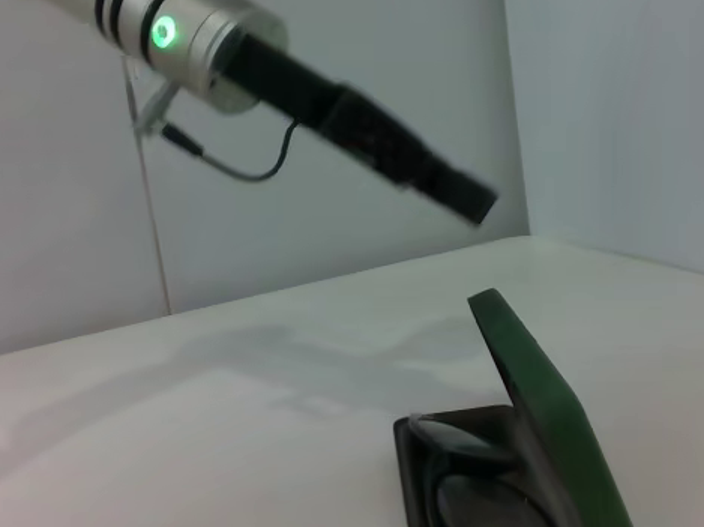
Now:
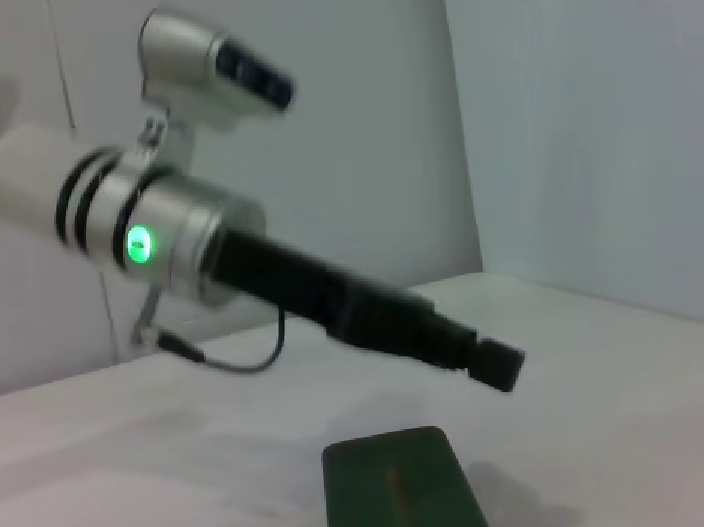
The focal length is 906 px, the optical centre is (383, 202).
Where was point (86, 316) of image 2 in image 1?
[139, 266]
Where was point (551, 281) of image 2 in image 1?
[601, 244]
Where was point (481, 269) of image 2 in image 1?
[525, 234]
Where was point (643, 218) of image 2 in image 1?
[699, 180]
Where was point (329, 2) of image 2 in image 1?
out of view
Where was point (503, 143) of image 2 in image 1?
[555, 104]
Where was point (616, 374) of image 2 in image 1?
[669, 335]
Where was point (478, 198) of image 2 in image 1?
[527, 160]
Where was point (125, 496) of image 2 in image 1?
[182, 437]
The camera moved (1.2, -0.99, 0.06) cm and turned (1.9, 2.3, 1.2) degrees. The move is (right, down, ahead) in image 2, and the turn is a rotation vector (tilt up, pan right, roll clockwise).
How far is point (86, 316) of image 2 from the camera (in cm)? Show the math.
Same point in image 1: (139, 266)
Lens distortion: small
Corrected for the turn = (139, 266) rotated by (-1.9, -2.3, -1.2) degrees = (100, 303)
Shift in x = 100 - 86 = 14 px
Pixels from centre = 100 - 383 = -283 px
Depth = (focal length · move right - pixels from centre · move ahead) / shift = (906 · 1.2 - (-283) · 0.06) / 14 = (1087.2 - (-16.98)) / 14 = 1104.18 / 14 = 78.9 cm
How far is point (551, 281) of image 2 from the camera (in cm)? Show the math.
Same point in image 1: (601, 244)
Lens distortion: small
Corrected for the turn = (601, 244) rotated by (-1.9, -2.3, -1.2) degrees = (564, 269)
Shift in x = 564 - 551 = 13 px
Pixels from centre = 564 - 383 = 181 px
Depth = (focal length · move right - pixels from centre · move ahead) / shift = (906 · 1.2 - 181 · 0.06) / 13 = (1087.2 - 10.86) / 13 = 1076.34 / 13 = 82.8 cm
